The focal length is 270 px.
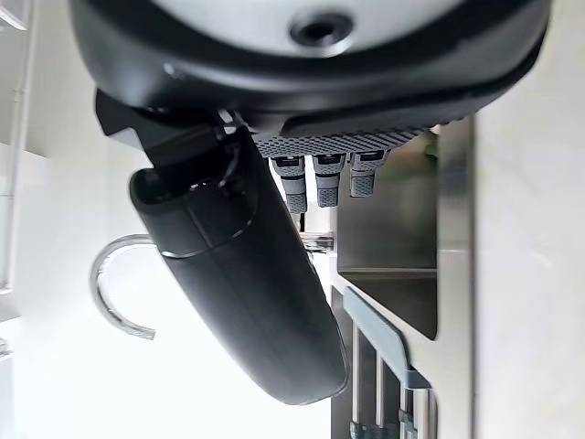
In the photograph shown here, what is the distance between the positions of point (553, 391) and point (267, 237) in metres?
0.089

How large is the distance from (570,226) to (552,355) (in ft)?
0.118

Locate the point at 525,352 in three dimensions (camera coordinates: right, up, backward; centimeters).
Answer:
(7.2, -3.9, -8.4)

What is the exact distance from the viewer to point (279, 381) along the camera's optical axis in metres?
0.078

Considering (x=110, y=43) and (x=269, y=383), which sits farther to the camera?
(x=269, y=383)

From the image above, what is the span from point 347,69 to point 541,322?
90mm

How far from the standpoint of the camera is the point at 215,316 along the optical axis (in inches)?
2.57

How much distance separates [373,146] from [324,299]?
4.8 centimetres

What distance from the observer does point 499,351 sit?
0.308ft

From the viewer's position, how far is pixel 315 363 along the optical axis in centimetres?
7.7

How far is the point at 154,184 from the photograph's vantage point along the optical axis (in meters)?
0.059

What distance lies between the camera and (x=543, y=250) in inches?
3.19

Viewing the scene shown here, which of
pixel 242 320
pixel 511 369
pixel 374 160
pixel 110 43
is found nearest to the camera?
pixel 110 43

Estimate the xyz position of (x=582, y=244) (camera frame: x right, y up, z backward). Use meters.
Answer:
(0.074, -0.005, -0.070)

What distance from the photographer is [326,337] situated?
0.076 metres

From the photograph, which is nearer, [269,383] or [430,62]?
[430,62]

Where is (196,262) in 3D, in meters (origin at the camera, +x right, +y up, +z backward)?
(-0.020, -0.008, -0.058)

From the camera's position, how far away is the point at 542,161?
8.4 cm

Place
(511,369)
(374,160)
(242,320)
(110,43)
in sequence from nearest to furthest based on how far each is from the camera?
1. (110,43)
2. (242,320)
3. (511,369)
4. (374,160)

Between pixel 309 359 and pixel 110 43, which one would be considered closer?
pixel 110 43

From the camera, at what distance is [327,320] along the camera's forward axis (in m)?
0.076

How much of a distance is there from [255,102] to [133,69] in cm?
2.0
